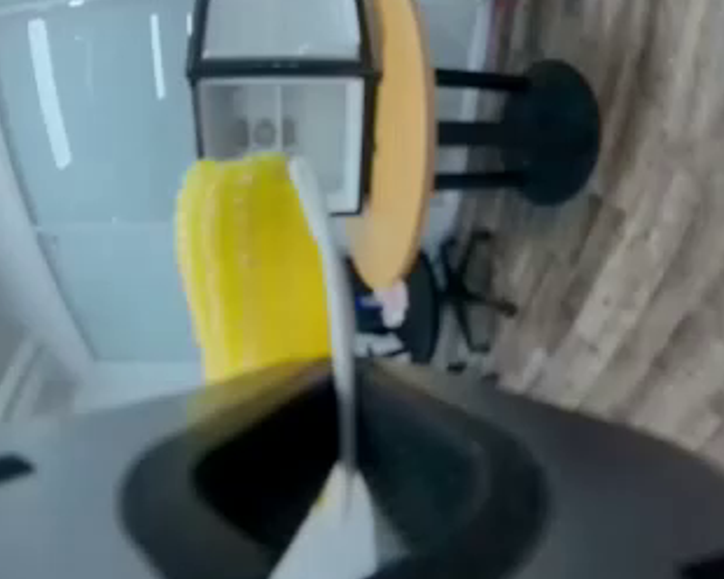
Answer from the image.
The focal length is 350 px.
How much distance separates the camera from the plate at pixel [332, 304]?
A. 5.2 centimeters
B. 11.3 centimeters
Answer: B
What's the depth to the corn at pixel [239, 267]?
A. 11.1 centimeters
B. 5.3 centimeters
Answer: A
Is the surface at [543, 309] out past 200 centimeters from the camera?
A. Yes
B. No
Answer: B
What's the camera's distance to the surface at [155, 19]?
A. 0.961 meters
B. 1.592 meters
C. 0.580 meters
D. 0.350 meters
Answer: A
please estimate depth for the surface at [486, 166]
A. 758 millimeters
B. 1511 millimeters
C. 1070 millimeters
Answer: B
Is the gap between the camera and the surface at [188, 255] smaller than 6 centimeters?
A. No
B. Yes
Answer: A
